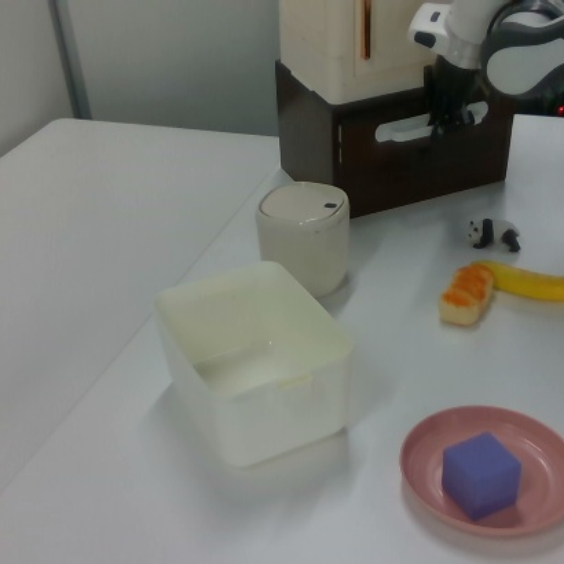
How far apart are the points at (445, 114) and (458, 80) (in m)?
0.09
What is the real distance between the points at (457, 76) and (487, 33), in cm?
8.9
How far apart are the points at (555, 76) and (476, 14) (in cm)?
15.1
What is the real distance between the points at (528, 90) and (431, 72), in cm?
28.6
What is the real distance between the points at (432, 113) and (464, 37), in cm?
19.9
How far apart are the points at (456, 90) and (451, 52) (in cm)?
7.1
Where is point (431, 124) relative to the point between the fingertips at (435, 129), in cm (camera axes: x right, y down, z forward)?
-0.9, -0.7, -1.0
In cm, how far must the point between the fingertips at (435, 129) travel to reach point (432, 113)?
3.8
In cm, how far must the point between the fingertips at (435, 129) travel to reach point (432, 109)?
4.6
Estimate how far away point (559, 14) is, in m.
1.06
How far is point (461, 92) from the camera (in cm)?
125.8
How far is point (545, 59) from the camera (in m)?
1.03
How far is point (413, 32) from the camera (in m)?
1.21
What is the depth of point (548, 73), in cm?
104.7
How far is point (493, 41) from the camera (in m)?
1.06
